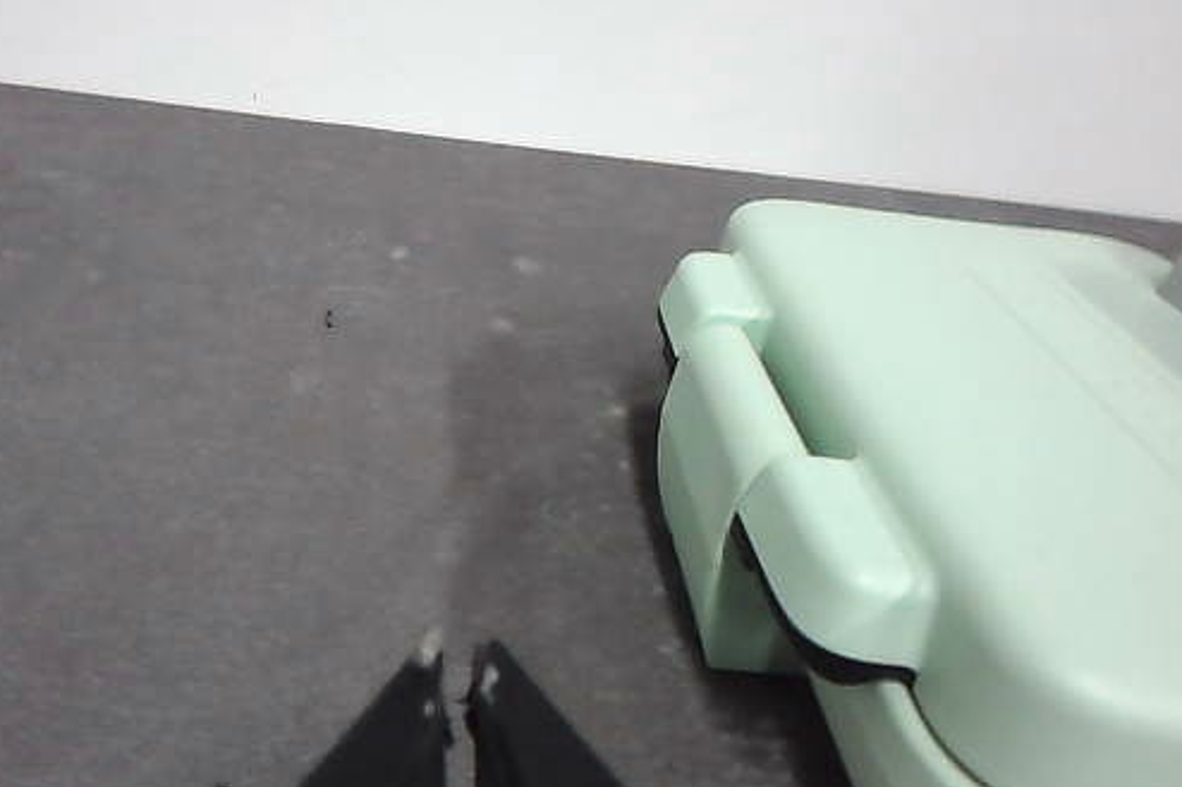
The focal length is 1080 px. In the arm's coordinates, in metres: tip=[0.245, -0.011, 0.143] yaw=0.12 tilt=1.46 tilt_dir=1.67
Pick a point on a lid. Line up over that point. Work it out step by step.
Lid: pixel (1003, 381)
Going straight down, the gripper lands: below the picture
Error right in the picture ≈ 0.147 m
Error up in the picture ≈ 0.165 m
Picture right, in the arm's axes = (cos(yaw), sin(yaw)) = (cos(0.12), sin(0.12)) = (0.993, 0.120)
Picture up, in the arm's axes = (-sin(yaw), cos(yaw)) = (-0.120, 0.993)
Move = error right * picture right + error up * picture up = 0.147 * (0.993, 0.120) + 0.165 * (-0.120, 0.993) = (0.126, 0.181) m
Goal = tip + move = (0.245, -0.011) + (0.126, 0.181) = (0.371, 0.170) m
Distance to move = sqrt(0.126^2 + 0.181^2) = 0.221 m
Lined up before moving (within 0.02 m)? 0.221 >= 0.02, so no
